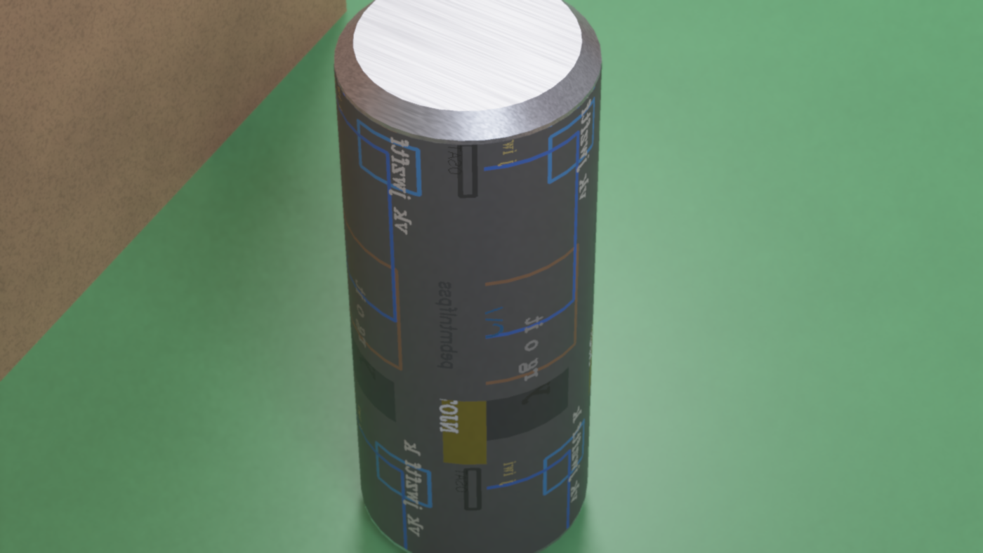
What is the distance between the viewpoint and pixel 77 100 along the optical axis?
572 mm

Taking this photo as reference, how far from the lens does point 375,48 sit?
46.0 cm

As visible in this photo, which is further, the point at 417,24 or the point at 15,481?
the point at 15,481

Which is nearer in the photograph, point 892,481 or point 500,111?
point 500,111

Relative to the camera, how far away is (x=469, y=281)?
47.0 cm

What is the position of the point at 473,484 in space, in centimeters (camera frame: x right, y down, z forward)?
(-0.4, 4.5, 51.2)

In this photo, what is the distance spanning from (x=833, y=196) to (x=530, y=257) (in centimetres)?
18.2

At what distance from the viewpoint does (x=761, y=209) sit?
0.626 metres

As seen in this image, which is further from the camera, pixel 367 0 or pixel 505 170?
pixel 367 0

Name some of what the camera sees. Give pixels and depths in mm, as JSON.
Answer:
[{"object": "can", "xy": [470, 265], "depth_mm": 467}]

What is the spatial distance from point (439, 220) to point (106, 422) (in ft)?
0.481

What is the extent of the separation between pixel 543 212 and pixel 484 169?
20mm

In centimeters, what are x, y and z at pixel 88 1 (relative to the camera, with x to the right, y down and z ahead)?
(-9.7, -6.6, 56.2)

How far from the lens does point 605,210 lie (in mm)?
626

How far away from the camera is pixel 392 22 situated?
1.527ft

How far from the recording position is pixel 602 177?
0.636 m

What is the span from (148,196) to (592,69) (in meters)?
0.195

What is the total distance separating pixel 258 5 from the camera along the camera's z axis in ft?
2.102
